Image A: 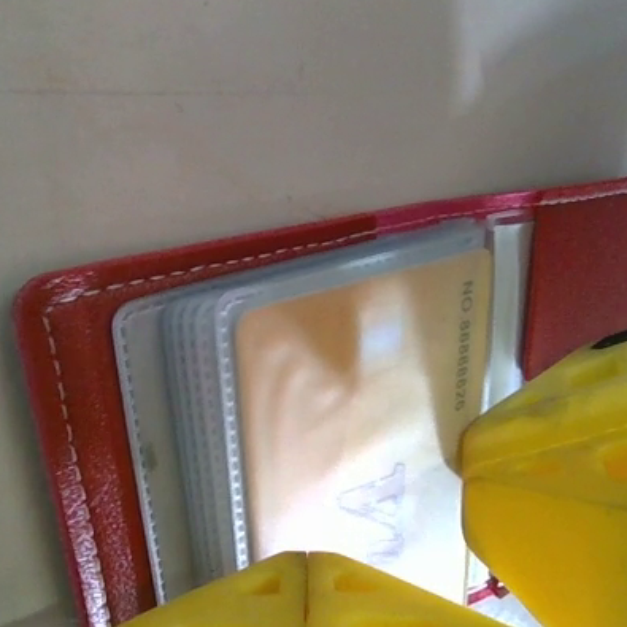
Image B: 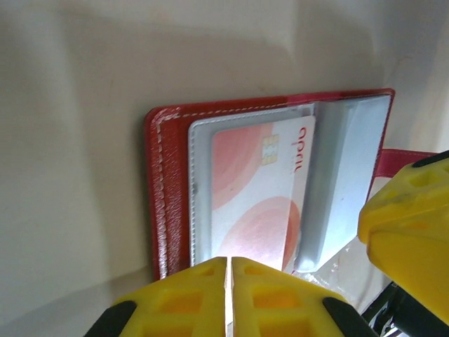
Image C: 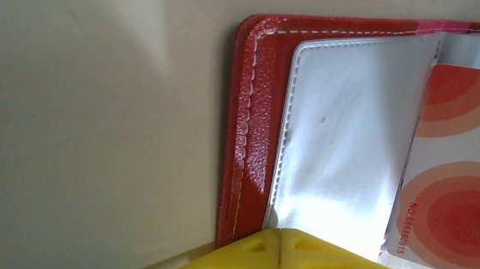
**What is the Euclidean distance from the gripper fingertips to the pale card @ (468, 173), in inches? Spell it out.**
three inches

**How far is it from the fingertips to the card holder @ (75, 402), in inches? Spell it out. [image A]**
two inches

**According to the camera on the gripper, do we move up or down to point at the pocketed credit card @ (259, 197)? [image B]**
up

